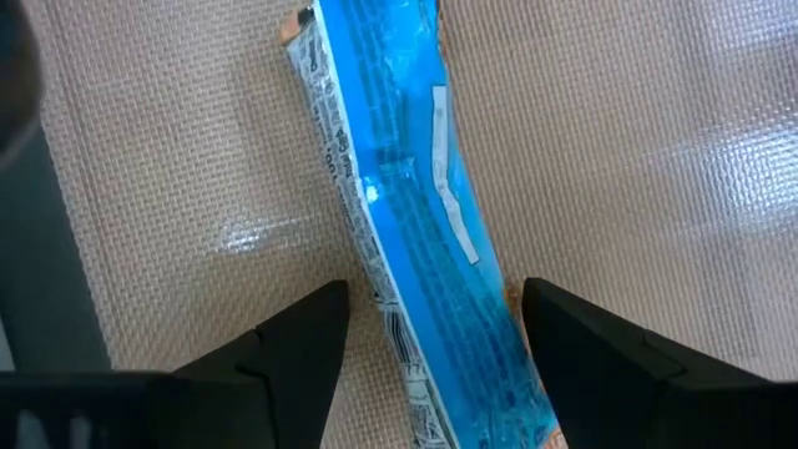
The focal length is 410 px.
* **lateral move to align with the bright blue Granola Bar:** Left: 1 cm
* **distance camera to the bright blue Granola Bar:** 9 cm
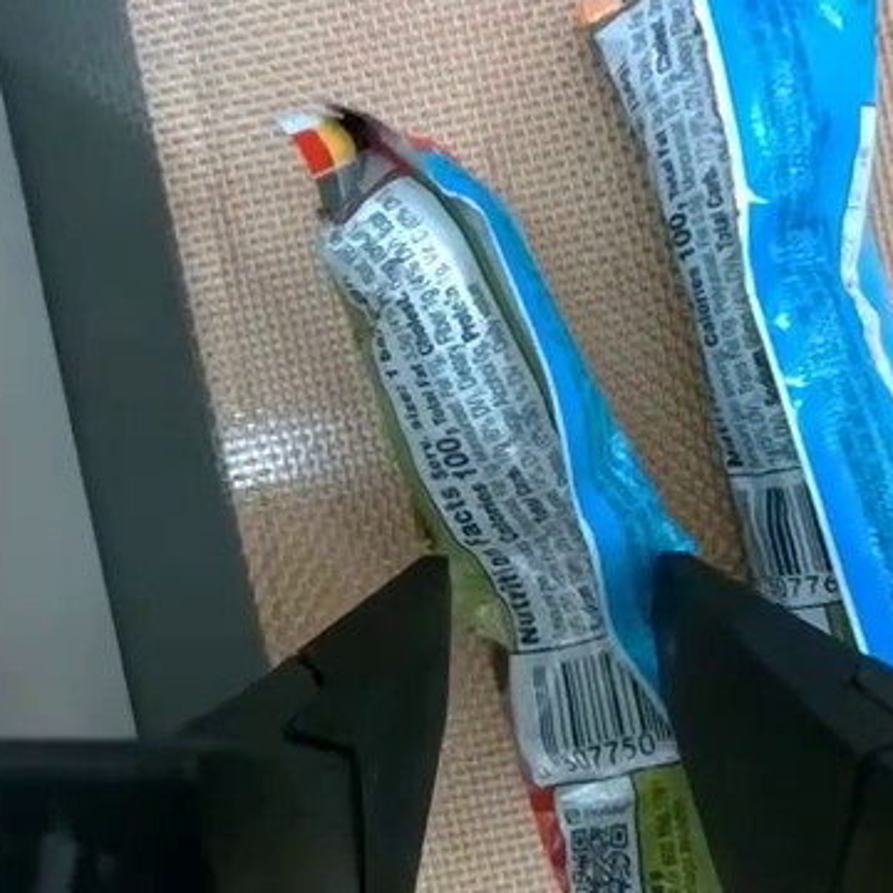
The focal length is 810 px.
* **distance camera to the blue granola bar located at (504,472):** 10 cm
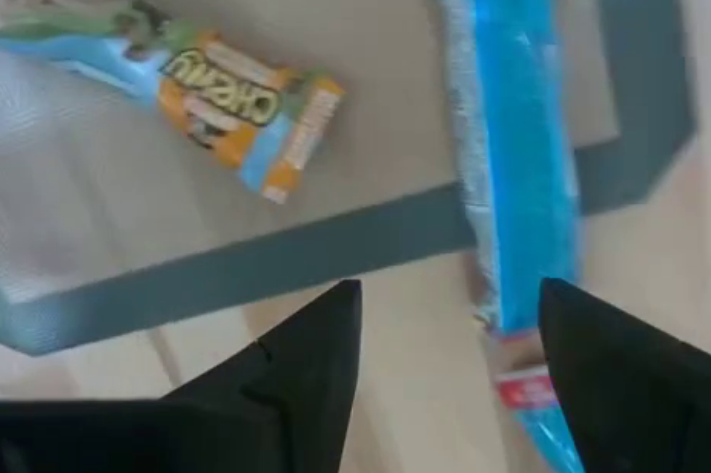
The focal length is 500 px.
* **distance camera to the tan-orange bar located at (142,48):** 15 cm
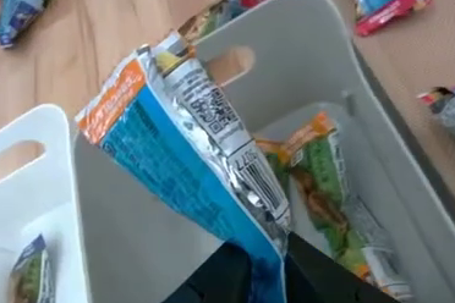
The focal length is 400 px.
* **distance camera to the wrapper located at (256,253):** 9 cm
